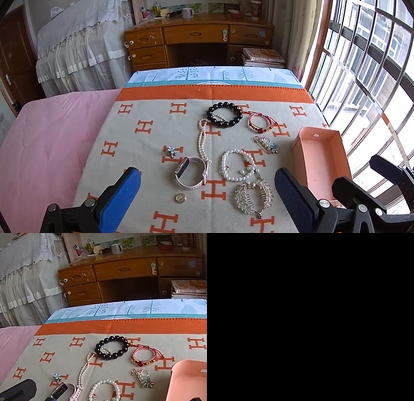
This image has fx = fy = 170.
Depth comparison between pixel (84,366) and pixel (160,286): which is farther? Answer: pixel (160,286)
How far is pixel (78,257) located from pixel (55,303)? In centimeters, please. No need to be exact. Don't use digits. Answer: fifty-four centimetres
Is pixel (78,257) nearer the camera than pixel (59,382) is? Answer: no
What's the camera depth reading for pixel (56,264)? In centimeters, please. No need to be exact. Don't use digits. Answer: one hundred fifty-two centimetres
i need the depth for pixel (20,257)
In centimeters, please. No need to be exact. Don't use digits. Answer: one hundred fifty-three centimetres
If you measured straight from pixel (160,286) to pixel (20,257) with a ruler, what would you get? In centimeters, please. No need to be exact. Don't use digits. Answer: one hundred forty-one centimetres
